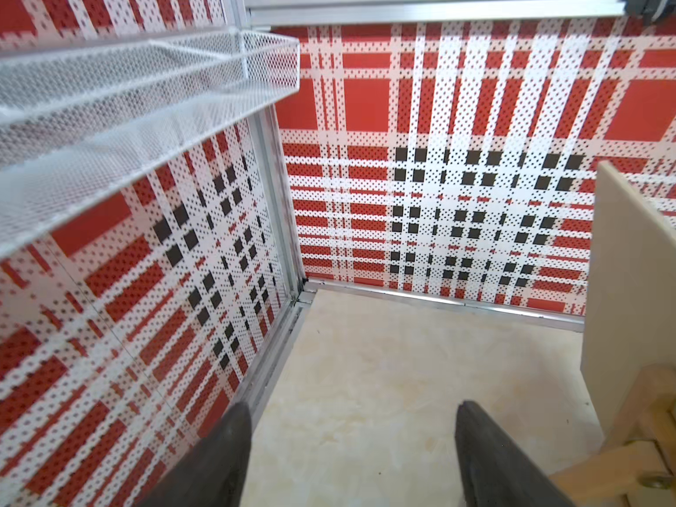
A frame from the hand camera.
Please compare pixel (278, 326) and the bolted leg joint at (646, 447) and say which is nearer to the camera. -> The bolted leg joint at (646, 447).
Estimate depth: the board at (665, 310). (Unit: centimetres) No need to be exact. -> 19 centimetres.
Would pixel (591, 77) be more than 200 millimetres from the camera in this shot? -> Yes.
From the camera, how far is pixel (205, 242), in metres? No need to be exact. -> 0.41 metres.
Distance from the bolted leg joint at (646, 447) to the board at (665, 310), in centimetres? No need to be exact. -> 9 centimetres.
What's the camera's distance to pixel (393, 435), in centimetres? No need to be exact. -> 41 centimetres.
